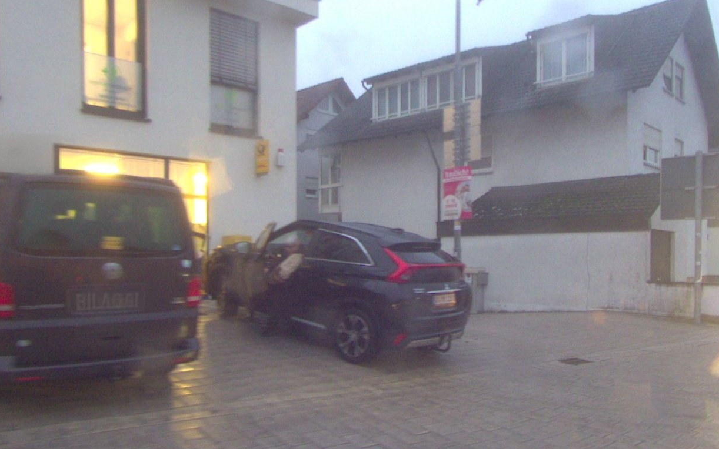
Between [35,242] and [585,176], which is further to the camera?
[585,176]

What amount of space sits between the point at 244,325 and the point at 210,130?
5.00 meters

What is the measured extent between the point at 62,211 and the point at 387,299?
12.0 feet

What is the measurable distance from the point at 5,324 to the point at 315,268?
13.1 ft

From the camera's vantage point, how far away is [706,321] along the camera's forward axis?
45.4 ft

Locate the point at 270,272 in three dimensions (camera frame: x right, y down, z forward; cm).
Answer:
(-123, 65, 800)

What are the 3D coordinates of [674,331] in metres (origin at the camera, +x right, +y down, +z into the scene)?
(6.37, 2.09, 11.85)

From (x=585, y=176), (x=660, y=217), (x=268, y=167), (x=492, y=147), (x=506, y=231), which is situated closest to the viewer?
(x=268, y=167)

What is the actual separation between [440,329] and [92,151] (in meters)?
7.38

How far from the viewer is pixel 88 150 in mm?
10771

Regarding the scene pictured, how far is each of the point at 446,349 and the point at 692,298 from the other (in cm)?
1009

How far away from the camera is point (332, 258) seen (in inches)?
303

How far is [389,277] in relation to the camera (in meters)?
7.01

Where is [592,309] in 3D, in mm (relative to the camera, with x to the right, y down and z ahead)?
(6341, 2235, 15956)

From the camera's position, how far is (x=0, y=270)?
4.33 meters

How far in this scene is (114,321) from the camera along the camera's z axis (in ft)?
15.7

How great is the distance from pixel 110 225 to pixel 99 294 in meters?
0.57

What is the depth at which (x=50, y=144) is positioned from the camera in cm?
1005

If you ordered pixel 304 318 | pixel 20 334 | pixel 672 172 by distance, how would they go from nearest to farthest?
pixel 20 334 → pixel 304 318 → pixel 672 172

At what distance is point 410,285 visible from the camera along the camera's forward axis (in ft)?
22.8

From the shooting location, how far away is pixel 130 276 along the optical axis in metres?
4.92

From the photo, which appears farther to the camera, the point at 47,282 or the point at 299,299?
the point at 299,299

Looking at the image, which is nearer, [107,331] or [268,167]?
[107,331]
